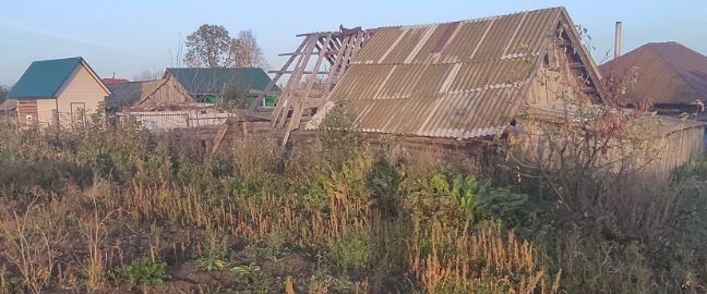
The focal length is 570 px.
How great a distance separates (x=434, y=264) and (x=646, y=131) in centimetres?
468

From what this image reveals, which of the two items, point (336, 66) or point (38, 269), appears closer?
point (38, 269)

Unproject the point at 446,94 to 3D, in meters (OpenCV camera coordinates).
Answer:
(1.95, -1.13, 11.88)

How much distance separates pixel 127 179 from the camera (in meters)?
8.59

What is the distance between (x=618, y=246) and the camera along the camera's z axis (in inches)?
219

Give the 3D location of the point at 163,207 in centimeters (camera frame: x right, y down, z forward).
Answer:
(-244, 76, 728)

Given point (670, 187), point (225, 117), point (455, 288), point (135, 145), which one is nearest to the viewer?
point (455, 288)

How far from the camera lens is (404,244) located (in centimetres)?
573

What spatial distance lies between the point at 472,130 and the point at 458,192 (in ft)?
13.1

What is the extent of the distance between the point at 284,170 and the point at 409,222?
3.08 metres

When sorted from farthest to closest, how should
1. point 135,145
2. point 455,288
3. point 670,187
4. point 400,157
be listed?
point 135,145 > point 400,157 > point 670,187 > point 455,288

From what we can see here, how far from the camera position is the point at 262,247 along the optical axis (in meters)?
5.88

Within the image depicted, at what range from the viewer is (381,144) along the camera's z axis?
1098 centimetres

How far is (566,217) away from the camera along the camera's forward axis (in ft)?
20.2

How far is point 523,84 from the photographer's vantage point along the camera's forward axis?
10772mm

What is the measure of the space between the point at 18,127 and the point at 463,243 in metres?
11.9

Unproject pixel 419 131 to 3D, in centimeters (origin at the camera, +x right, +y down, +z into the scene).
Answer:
(128, -33, 1109)

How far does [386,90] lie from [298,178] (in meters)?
5.46

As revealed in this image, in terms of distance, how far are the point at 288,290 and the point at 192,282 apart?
1.21 meters

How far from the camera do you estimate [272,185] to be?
7918 mm

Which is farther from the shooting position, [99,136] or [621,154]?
[99,136]

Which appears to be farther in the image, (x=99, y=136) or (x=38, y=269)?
(x=99, y=136)

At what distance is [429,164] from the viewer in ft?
24.9
